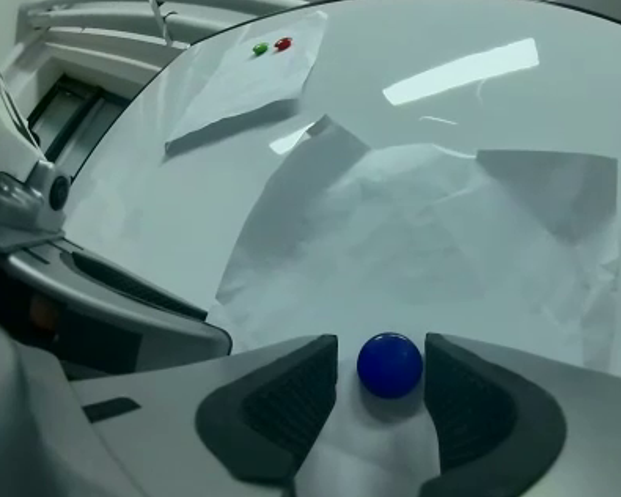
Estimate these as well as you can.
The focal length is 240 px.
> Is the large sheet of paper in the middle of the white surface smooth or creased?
Creased
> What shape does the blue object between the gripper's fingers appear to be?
Round
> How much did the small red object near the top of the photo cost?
Can't tell from the photo
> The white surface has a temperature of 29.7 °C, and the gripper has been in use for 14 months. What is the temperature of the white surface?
The white surface has a temperature of 29.7 °C.
> how far away is the spot at pixel (382,239) from the camera in this shot
I need it in cm. Reply in plain English.
Its depth is about 12.2 cm.
> What's the camera's distance to the blue magnet at pixel (390,364) (cm)? Reply in plain English.
The camera is 10.2 cm from the blue magnet at pixel (390,364).
> From the spot at pixel (389,389), how far is the blue magnet at pixel (390,364) (cm)? Reply in plain English.
Estimated: 1.4 cm.
